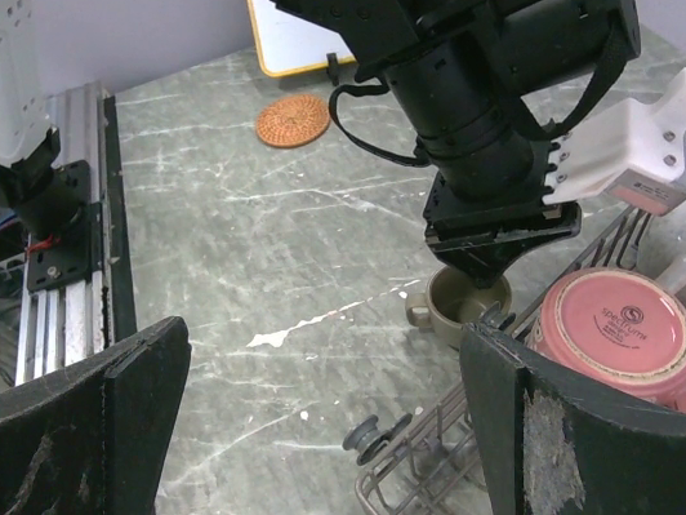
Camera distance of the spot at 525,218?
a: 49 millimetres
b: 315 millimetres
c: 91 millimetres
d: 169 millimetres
b
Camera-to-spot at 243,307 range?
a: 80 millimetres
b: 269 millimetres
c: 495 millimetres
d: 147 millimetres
c
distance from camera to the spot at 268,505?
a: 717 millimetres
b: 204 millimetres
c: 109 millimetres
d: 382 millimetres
d
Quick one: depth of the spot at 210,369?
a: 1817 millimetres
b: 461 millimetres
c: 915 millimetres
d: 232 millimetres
b
